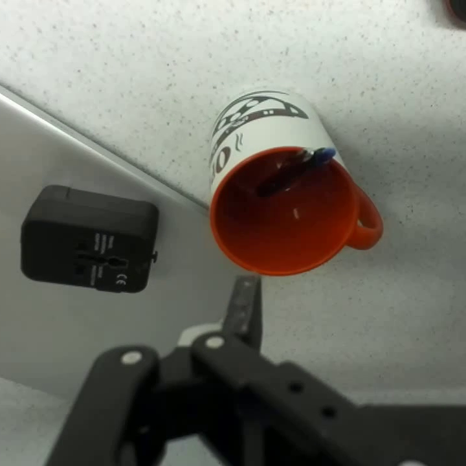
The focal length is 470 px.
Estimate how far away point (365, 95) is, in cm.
32.7
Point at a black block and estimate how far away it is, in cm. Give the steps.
Location: (89, 240)
Edges: (81, 287), (96, 193)
Size in pixels = √((96 - 81)² + (287 - 193)²) = 95 px
Physical size ≈ 6.1 cm
Depth = focal length · physical size / size in pixels = 470 · 6.1 / 95 = 30.2 cm
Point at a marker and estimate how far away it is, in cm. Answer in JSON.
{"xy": [287, 177], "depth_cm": 26.5}
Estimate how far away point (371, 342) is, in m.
0.476
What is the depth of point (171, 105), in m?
0.309
